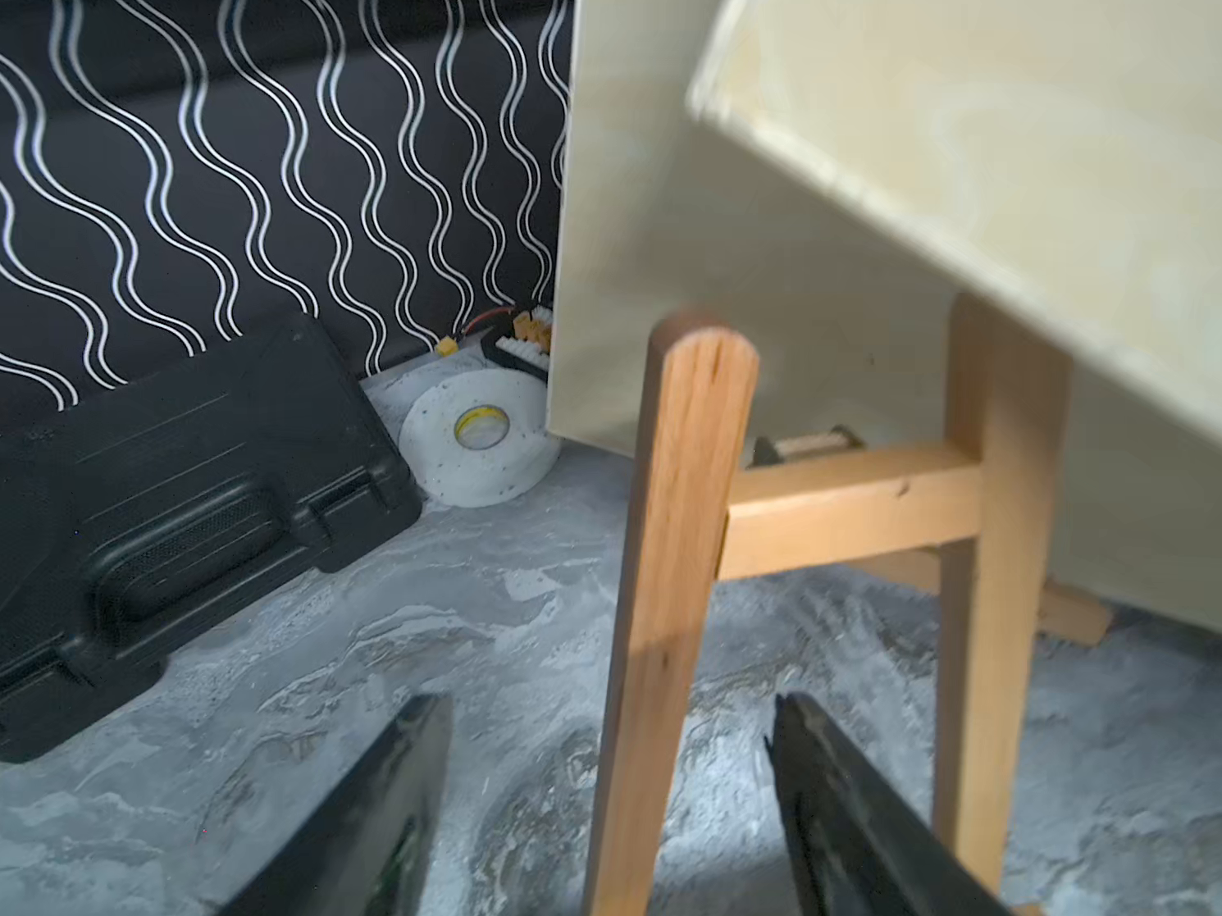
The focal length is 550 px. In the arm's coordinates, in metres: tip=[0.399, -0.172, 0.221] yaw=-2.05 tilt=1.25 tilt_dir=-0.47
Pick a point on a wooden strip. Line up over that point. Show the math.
Wooden strip: at (859, 503)
Where the gripper would land: (621, 774)
Offset right in the image ≈ 0.047 m
Offset up in the image ≈ 0.032 m
Image right, in the arm's axes = (cos(yaw), sin(yaw)) = (cos(-2.05), sin(-2.05)) = (-0.461, -0.887)
Image up, in the arm's axes = (-sin(yaw), cos(yaw)) = (0.887, -0.461)
Move = offset right × image right + offset up × image up = 0.047 × (-0.461, -0.887) + 0.032 × (0.887, -0.461) = (0.007, -0.056) m
New position = tip + move = (0.399, -0.172) + (0.007, -0.056) = (0.406, -0.228) m
Length of the move = √(0.007² + (-0.056)²) = 0.056 m
Already lined up (within 0.02 m)? 0.056 ≥ 0.02, so no
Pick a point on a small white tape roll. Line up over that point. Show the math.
Small white tape roll: at (481, 469)
Where the gripper would land: (621, 774)
Offset right in the image ≈ -0.102 m
Offset up in the image ≈ 0.218 m
Image right, in the arm's axes = (cos(yaw), sin(yaw)) = (cos(-2.05), sin(-2.05)) = (-0.461, -0.887)
Image up, in the arm's axes = (-sin(yaw), cos(yaw)) = (0.887, -0.461)
Move = offset right × image right + offset up × image up = -0.102 × (-0.461, -0.887) + 0.218 × (0.887, -0.461) = (0.240, -0.010) m
New position = tip + move = (0.399, -0.172) + (0.240, -0.010) = (0.639, -0.182) m
Length of the move = √(0.240² + (-0.010)²) = 0.240 m
Already lined up (within 0.02 m)? 0.240 ≥ 0.02, so no
